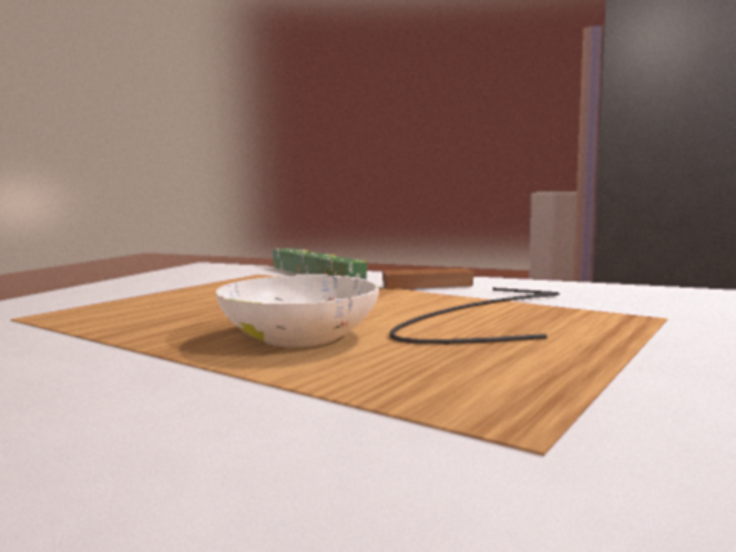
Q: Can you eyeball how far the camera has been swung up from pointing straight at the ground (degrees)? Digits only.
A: 81
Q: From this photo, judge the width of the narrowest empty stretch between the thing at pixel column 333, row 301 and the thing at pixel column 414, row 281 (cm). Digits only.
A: 13.8
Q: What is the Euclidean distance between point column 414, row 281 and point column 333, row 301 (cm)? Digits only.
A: 24.2
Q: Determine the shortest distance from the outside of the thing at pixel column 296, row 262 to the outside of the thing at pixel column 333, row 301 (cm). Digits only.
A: 15.4
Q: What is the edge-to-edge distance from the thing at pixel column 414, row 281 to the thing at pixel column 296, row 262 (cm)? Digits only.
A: 2.0
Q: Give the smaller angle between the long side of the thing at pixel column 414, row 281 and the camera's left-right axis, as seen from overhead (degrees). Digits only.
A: 8
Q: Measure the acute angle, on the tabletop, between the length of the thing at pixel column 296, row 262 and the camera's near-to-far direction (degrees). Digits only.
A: 35
